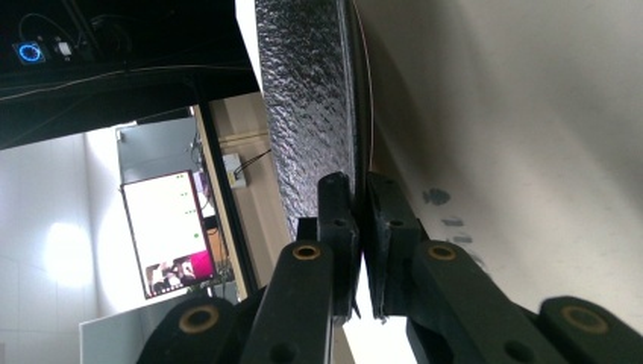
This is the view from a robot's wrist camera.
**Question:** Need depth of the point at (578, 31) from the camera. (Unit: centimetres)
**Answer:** 8.4 cm

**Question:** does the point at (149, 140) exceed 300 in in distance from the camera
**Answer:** no

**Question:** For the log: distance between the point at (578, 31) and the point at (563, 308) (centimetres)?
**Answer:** 7.2 cm

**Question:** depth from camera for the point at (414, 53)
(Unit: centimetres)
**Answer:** 14.5 cm

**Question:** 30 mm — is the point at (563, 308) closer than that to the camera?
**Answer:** no

